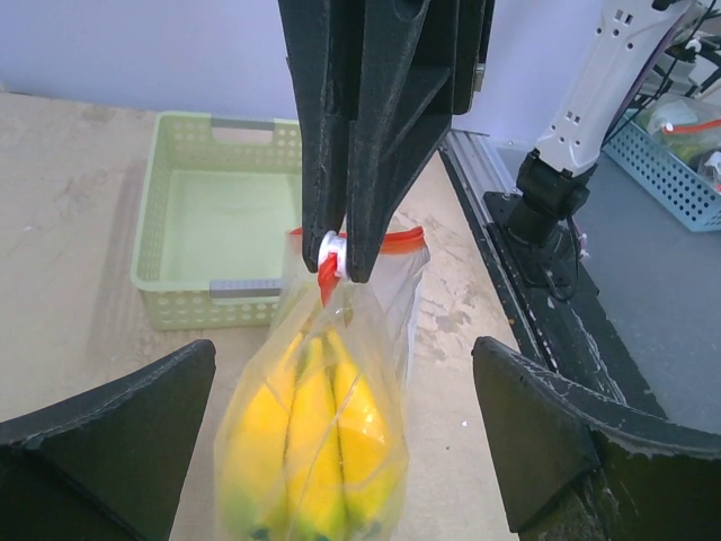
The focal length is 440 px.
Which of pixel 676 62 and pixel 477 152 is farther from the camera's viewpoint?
pixel 676 62

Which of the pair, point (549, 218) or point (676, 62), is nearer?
point (549, 218)

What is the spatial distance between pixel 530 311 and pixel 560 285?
0.076 meters

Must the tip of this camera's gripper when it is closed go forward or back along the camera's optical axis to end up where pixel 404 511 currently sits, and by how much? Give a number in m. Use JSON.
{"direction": "forward", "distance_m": 0.219}

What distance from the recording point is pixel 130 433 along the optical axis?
0.307 feet

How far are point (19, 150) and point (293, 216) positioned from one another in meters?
0.366

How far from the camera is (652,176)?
2.674ft

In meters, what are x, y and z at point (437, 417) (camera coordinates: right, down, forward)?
(0.071, 0.142, 0.434)

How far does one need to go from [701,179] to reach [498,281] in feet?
1.445

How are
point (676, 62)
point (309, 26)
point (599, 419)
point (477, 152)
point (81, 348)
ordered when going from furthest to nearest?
point (676, 62), point (477, 152), point (81, 348), point (309, 26), point (599, 419)

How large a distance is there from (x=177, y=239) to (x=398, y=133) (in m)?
0.445

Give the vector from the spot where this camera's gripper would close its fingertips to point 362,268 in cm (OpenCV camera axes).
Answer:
(0.7, -2.7, -1.0)

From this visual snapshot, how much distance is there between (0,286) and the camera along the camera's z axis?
43.0 cm

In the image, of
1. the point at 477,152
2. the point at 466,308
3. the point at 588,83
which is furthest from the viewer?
the point at 477,152

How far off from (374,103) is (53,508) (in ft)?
0.371

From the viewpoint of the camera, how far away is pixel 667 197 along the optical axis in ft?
2.608

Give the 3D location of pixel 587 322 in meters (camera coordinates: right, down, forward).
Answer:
(0.286, 0.063, 0.563)

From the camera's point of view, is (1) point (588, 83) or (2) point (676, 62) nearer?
(1) point (588, 83)

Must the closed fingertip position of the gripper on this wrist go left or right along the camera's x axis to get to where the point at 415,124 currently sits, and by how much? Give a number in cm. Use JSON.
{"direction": "right", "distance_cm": 2.6}

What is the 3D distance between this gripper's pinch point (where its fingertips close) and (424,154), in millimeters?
76

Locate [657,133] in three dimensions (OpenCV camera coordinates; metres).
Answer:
(0.530, -0.256, 0.788)

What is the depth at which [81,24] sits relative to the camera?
2.073 feet

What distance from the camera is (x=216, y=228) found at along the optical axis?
21.36 inches

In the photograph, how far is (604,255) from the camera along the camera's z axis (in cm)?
67.2

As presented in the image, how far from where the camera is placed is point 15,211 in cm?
49.8

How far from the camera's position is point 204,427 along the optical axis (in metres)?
0.380

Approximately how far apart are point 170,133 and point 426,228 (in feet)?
1.197
